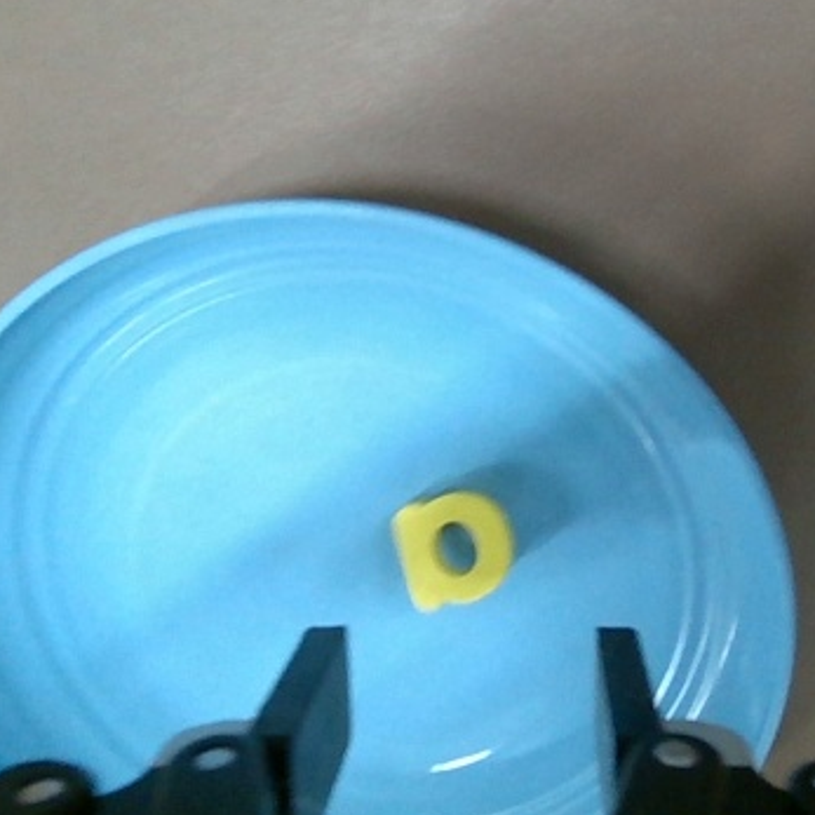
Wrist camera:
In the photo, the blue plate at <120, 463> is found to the left of the gripper.
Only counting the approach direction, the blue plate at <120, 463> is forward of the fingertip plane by 4.7 centimeters.
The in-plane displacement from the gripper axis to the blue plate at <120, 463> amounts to 8.3 centimeters to the left and 2.8 centimeters up.
